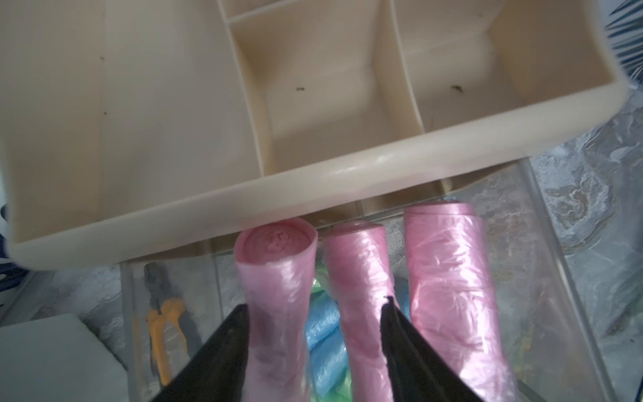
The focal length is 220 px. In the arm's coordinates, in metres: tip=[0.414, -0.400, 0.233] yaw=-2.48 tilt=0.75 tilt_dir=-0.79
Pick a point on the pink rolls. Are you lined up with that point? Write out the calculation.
Pink rolls: at (274, 296)
Going straight down, the gripper lands at: (335, 277)
Gap right in the image ≈ -0.015 m
Gap up in the image ≈ 0.009 m (as if seen from straight overhead; perspective puts the point's pixel below the landing spot)
Image right, in the arm's axes = (cos(yaw), sin(yaw)) = (cos(-2.48), sin(-2.48)) = (-0.789, -0.614)
Image up, in the arm's axes = (-sin(yaw), cos(yaw)) = (0.614, -0.789)
Move = gap right × image right + gap up × image up = -0.015 × (-0.789, -0.614) + 0.009 × (0.614, -0.789) = (0.017, 0.002) m
Goal = tip + move = (0.414, -0.400) + (0.017, 0.002) = (0.431, -0.398) m
Length of the move = √(0.017² + 0.002²) = 0.017 m
Lined up (within 0.02 m)? 0.017 < 0.02, so yes
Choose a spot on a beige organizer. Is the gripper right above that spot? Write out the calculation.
Beige organizer: at (139, 122)
Going straight down, the gripper lands at: (335, 277)
Gap right in the image ≈ -0.083 m
Gap up in the image ≈ 0.081 m
Image right, in the arm's axes = (cos(yaw), sin(yaw)) = (cos(-2.48), sin(-2.48)) = (-0.789, -0.614)
Image up, in the arm's axes = (-sin(yaw), cos(yaw)) = (0.614, -0.789)
Move = gap right × image right + gap up × image up = -0.083 × (-0.789, -0.614) + 0.081 × (0.614, -0.789) = (0.115, -0.013) m
Goal = tip + move = (0.414, -0.400) + (0.115, -0.013) = (0.529, -0.413) m
Length of the move = √(0.115² + (-0.013)²) = 0.116 m
Lined up (within 0.02 m)? 0.116 ≥ 0.02, so no
